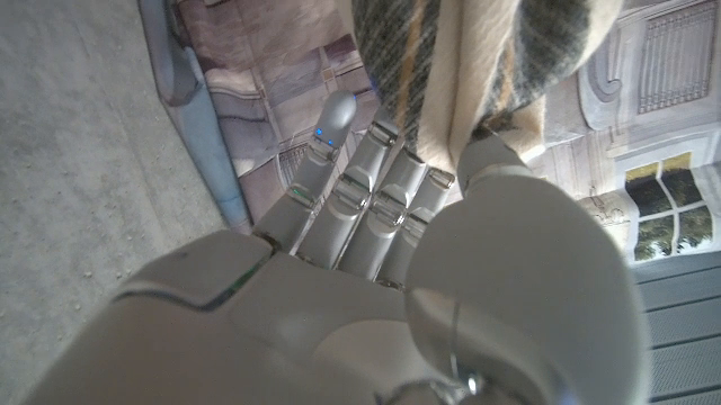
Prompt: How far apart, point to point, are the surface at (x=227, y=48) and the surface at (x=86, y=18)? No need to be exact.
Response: approx. 237 millimeters

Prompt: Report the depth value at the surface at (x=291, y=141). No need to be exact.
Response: approx. 658 millimeters

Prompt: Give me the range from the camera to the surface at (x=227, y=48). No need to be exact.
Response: approx. 611 millimeters

